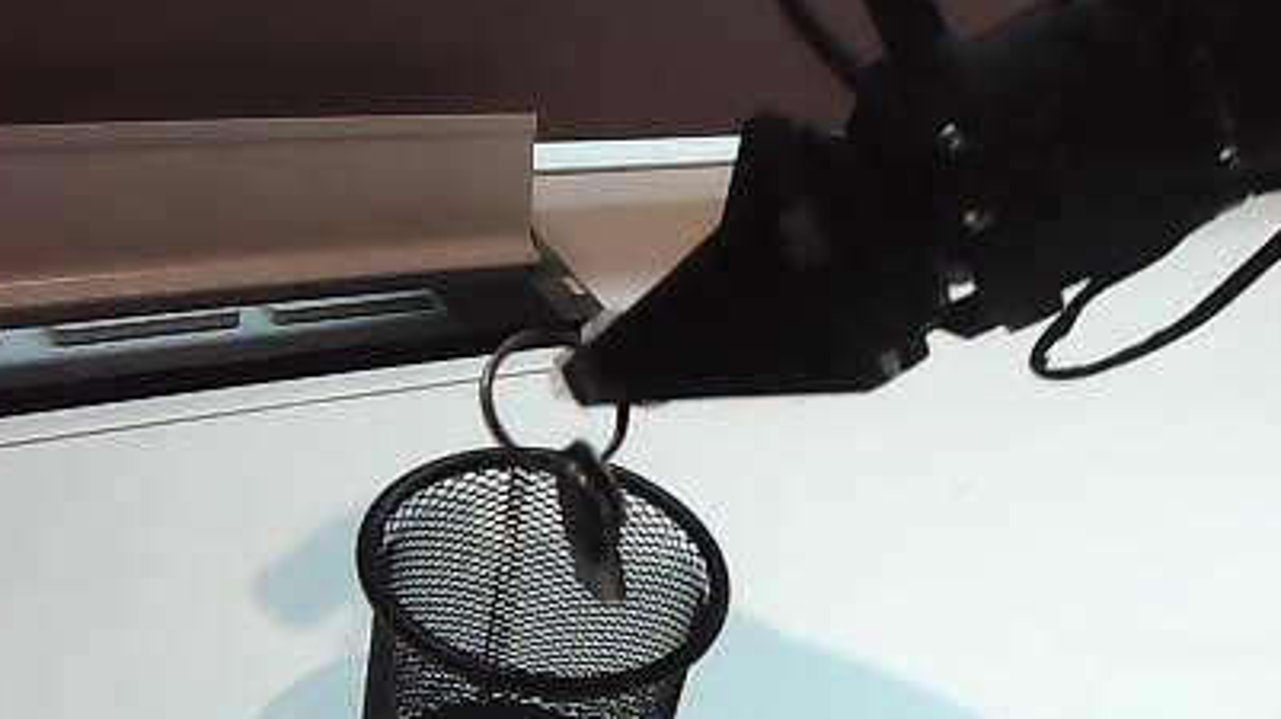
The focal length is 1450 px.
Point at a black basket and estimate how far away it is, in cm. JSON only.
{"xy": [522, 695], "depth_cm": 33.4}
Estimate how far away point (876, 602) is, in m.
0.54
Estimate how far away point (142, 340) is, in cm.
54.4
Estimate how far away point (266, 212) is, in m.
0.60
